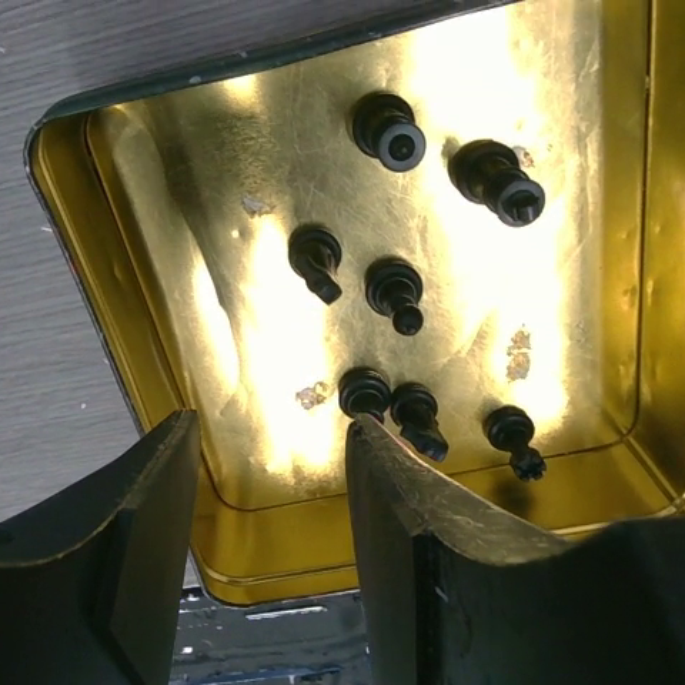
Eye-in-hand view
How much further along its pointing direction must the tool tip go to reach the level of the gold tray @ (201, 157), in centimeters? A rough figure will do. The gold tray @ (201, 157) is 9 centimeters ahead.
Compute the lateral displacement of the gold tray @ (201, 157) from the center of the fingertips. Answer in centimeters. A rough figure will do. Something like 2 centimeters to the left.
